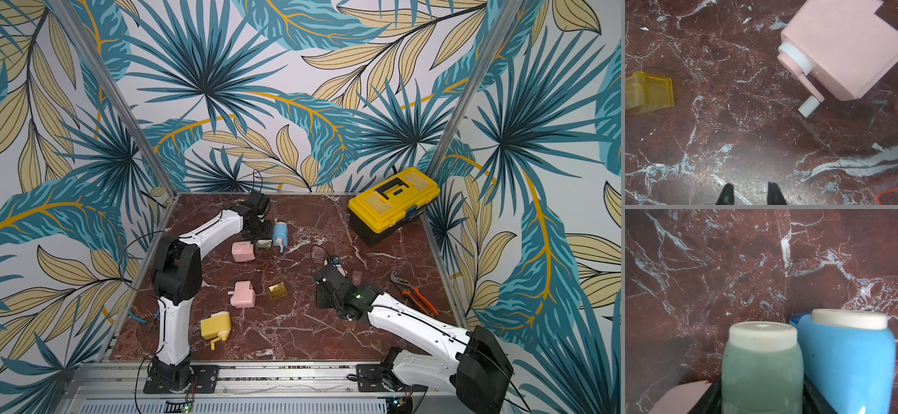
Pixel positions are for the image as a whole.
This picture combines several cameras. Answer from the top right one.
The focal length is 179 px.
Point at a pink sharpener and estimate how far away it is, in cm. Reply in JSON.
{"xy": [843, 39], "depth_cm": 13.1}
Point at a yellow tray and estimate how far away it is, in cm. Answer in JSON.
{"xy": [640, 93], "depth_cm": 17.9}
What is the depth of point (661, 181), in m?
0.22
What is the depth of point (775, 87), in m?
0.20
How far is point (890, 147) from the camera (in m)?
0.17
